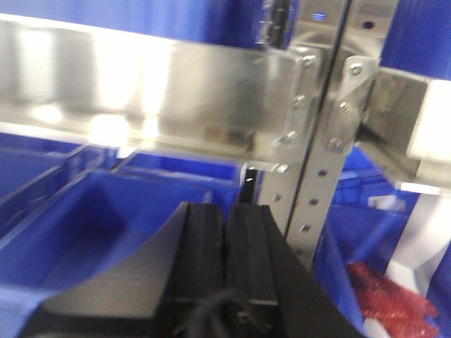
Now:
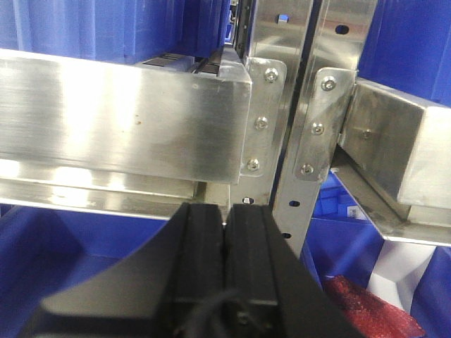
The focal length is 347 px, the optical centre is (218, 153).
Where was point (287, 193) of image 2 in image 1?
[316, 165]
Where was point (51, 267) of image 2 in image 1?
[97, 239]
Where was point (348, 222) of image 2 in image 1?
[369, 211]
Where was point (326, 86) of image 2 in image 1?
[353, 71]
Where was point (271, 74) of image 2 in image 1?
[308, 60]
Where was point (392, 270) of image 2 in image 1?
[409, 258]
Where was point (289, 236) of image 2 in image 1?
[314, 204]
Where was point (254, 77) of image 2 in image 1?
[294, 63]
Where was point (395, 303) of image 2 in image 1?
[412, 288]
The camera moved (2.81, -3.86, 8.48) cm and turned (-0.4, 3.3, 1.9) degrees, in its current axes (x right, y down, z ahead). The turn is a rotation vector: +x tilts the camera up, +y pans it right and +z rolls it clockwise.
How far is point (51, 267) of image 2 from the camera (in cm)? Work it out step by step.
In image 1: (97, 239)
Lens distortion: small
With the camera's turn undone = (97, 239) rotated by (0.4, -3.3, -1.9) degrees = (77, 243)
Disparity in x = 77 - 51 = 26 px
Pixels from centre = 77 - 218 = -141 px
Depth = (focal length * move right - pixels from centre * move ahead) / disparity = (347 * 2.81 - (-141) * 8.48) / 26 = (975.07 - (-1195.68)) / 26 = 2170.75 / 26 = 83.5 cm
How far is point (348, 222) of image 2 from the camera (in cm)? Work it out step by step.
In image 1: (369, 211)
Lens distortion: small
With the camera's turn undone = (369, 211) rotated by (0.4, -3.3, -1.9) degrees = (347, 203)
Disparity in y = 203 - 222 = -19 px
Pixels from centre = 203 - 153 = 50 px
Depth = (focal length * move down - pixels from centre * move ahead) / disparity = (347 * (-3.86) - 50 * 8.48) / (-19) = (-1339.42 - 424) / (-19) = -1763.42 / (-19) = 92.8 cm
